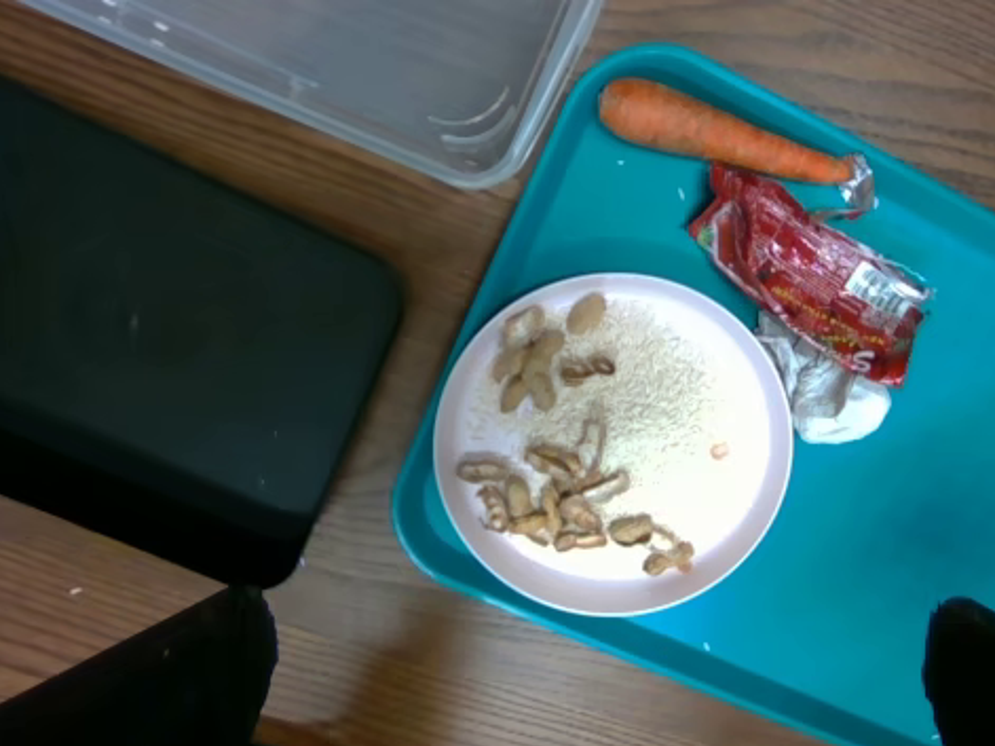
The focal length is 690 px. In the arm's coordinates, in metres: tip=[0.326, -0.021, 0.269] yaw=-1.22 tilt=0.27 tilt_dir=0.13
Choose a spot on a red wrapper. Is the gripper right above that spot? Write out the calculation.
Red wrapper: pixel (814, 275)
Spot straight below the gripper: (569, 347)
Gap right in the image ≈ 0.124 m
Gap up in the image ≈ 0.039 m
Image right, in the arm's axes = (cos(yaw), sin(yaw)) = (cos(-1.22), sin(-1.22)) = (0.344, -0.939)
Image up, in the arm's axes = (-sin(yaw), cos(yaw)) = (0.939, 0.344)
Move = gap right · image right + gap up · image up = 0.124 · (0.344, -0.939) + 0.039 · (0.939, 0.344) = (0.079, -0.103) m
Goal = tip + move = (0.326, -0.021) + (0.079, -0.103) = (0.405, -0.124) m
Distance to move = √(0.079² + (-0.103)²) = 0.130 m
Lined up (within 0.02 m)? 0.130 ≥ 0.02, so no
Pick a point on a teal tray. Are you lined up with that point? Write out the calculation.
Teal tray: pixel (930, 510)
Spot straight below the gripper: (569, 347)
Gap right in the image ≈ 0.208 m
Gap up in the image ≈ -0.094 m
Image right, in the arm's axes = (cos(yaw), sin(yaw)) = (cos(-1.22), sin(-1.22)) = (0.344, -0.939)
Image up, in the arm's axes = (-sin(yaw), cos(yaw)) = (0.939, 0.344)
Move = gap right · image right + gap up · image up = 0.208 · (0.344, -0.939) + (-0.094) · (0.939, 0.344) = (-0.017, -0.228) m
Goal = tip + move = (0.326, -0.021) + (-0.017, -0.228) = (0.309, -0.249) m
Distance to move = √((-0.017)² + (-0.228)²) = 0.229 m
Lined up (within 0.02 m)? 0.229 ≥ 0.02, so no
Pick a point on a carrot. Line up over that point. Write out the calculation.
Carrot: pixel (653, 115)
Spot straight below the gripper: (569, 347)
Gap right in the image ≈ 0.039 m
Gap up in the image ≈ 0.112 m
Image right, in the arm's axes = (cos(yaw), sin(yaw)) = (cos(-1.22), sin(-1.22)) = (0.344, -0.939)
Image up, in the arm's axes = (-sin(yaw), cos(yaw)) = (0.939, 0.344)
Move = gap right · image right + gap up · image up = 0.039 · (0.344, -0.939) + 0.112 · (0.939, 0.344) = (0.119, 0.002) m
Goal = tip + move = (0.326, -0.021) + (0.119, 0.002) = (0.445, -0.019) m
Distance to move = √(0.119² + 0.002²) = 0.119 m
Lined up before the move (within 0.02 m)? 0.119 ≥ 0.02, so no
